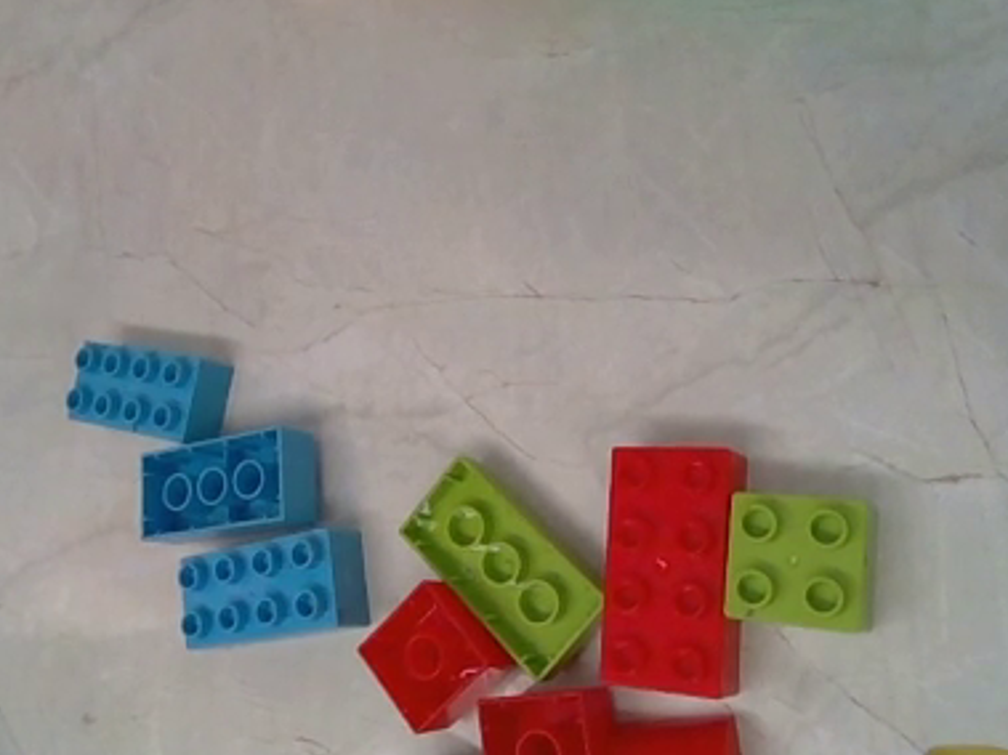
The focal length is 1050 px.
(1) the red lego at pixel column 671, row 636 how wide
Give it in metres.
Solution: 0.030
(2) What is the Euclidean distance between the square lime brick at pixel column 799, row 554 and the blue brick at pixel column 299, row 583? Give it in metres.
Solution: 0.152
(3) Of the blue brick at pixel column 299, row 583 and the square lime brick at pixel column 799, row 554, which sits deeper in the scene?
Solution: blue brick
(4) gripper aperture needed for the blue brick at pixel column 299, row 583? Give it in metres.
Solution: 0.031
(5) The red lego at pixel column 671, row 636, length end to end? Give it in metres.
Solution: 0.062
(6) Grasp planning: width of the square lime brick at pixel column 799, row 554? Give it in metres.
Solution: 0.031
